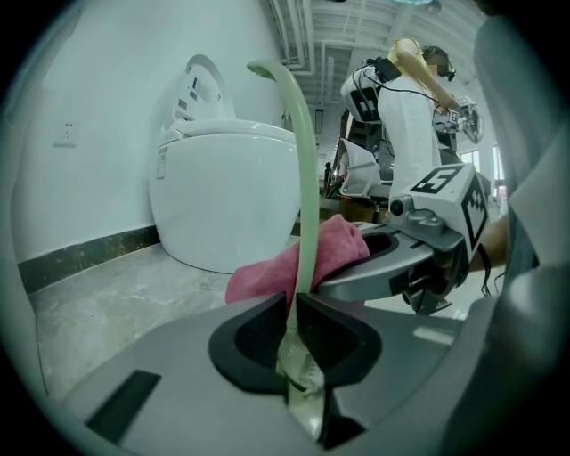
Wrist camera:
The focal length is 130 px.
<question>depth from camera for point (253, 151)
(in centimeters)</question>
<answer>30.3 cm</answer>
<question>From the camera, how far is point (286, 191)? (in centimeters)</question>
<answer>37.5 cm</answer>
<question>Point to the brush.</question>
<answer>(306, 179)</answer>
